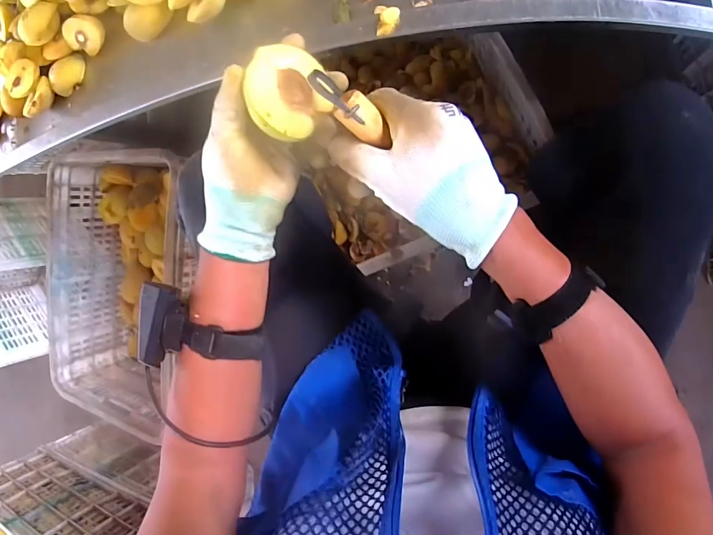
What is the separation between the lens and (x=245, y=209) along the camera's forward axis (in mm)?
324

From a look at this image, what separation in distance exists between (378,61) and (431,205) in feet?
1.76

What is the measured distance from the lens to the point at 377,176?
0.947 ft

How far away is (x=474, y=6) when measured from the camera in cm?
31.5

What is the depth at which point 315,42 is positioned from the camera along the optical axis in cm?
40.7

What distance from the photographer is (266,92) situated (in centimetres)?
27.7

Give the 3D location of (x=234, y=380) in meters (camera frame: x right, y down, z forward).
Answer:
(-0.104, 0.098, 0.362)

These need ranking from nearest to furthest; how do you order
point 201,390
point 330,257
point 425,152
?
point 425,152 → point 201,390 → point 330,257

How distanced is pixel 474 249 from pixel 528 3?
0.22 meters

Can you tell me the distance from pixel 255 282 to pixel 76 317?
0.72 metres

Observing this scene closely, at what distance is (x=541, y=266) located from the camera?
274 mm

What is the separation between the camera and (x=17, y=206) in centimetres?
90.0

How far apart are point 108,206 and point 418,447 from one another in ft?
2.66

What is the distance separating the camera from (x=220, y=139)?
296 millimetres

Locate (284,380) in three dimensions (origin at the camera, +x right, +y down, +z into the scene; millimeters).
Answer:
(-70, 113, 425)

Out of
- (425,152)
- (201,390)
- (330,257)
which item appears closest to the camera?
(425,152)

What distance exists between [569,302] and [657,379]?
0.329ft

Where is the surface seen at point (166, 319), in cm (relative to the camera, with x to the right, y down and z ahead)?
(-15.5, 4.2, 33.5)

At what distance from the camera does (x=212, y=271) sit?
0.34 metres

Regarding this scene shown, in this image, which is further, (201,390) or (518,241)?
(201,390)

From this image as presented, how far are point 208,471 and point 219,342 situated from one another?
4.33 inches

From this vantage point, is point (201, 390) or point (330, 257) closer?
point (201, 390)
